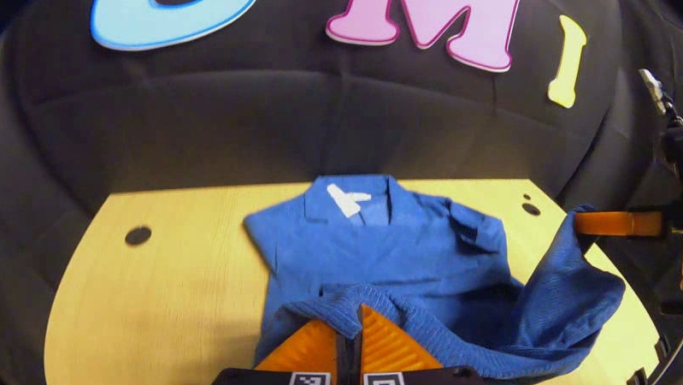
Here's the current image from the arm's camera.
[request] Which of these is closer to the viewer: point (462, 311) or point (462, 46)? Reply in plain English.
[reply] Looks like point (462, 311).
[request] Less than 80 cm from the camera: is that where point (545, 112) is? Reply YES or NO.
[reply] YES
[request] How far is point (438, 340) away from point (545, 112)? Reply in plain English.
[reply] It comes to 67.1 cm.
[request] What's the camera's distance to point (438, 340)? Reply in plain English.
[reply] Around 12.2 cm.
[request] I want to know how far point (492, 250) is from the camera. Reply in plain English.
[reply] It's roughly 37.3 cm from the lens.
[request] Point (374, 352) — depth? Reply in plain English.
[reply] I'd estimate 8.9 cm.
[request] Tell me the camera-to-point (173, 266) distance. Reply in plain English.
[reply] The camera is 34.7 cm from point (173, 266).
